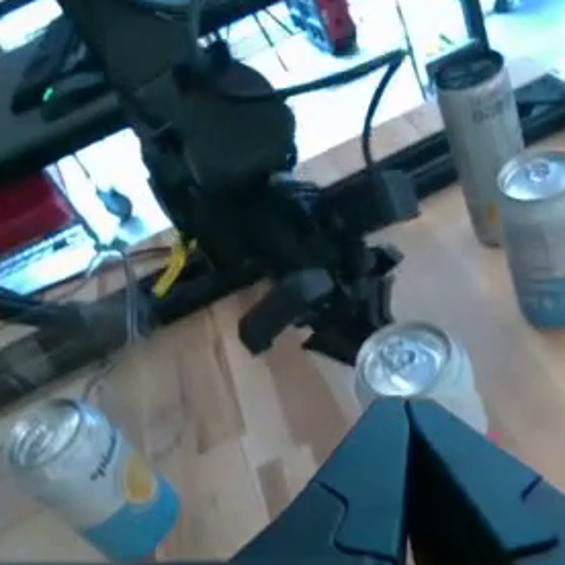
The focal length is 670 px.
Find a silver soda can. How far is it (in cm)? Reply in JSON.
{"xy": [473, 91], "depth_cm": 48.4}
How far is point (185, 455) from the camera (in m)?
0.534
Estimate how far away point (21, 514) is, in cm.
54.9
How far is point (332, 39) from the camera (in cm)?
304.9
